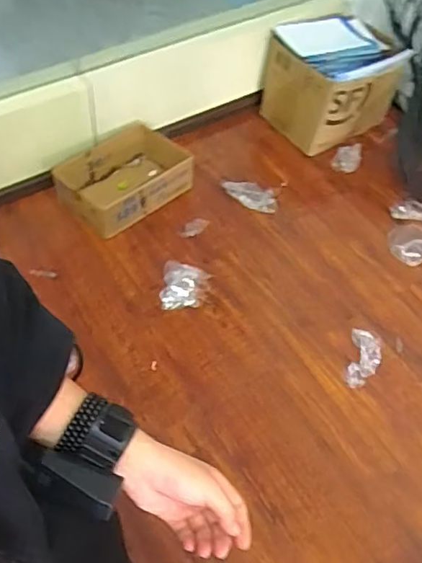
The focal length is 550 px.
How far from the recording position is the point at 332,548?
4.165ft

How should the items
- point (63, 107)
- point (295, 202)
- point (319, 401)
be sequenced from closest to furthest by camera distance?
1. point (319, 401)
2. point (63, 107)
3. point (295, 202)

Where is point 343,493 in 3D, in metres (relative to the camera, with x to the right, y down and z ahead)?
(0.325, 0.523, 1.341)

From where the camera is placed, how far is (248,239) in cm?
180.0

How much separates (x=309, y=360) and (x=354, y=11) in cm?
137.4

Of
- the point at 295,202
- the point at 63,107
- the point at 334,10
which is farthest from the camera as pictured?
the point at 334,10

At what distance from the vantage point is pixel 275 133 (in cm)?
208.0

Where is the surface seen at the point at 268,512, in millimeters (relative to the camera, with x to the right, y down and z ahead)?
(141, 560, 1311)

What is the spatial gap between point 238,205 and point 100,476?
1504 millimetres

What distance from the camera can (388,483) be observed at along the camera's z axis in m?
1.37

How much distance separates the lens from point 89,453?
0.45 metres

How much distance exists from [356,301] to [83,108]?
1.00 meters

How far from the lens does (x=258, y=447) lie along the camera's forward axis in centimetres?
140.7

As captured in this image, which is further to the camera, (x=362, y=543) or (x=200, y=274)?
(x=200, y=274)

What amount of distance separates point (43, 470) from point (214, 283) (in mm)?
1262

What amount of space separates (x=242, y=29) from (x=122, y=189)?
0.71m

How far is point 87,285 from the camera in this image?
5.336ft

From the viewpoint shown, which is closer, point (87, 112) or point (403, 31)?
point (87, 112)

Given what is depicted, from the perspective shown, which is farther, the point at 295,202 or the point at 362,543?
the point at 295,202

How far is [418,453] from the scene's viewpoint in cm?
141.5

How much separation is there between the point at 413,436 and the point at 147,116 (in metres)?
1.52

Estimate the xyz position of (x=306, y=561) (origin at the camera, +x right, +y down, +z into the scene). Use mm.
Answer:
(222, 651, 1253)

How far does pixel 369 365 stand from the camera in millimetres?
1532
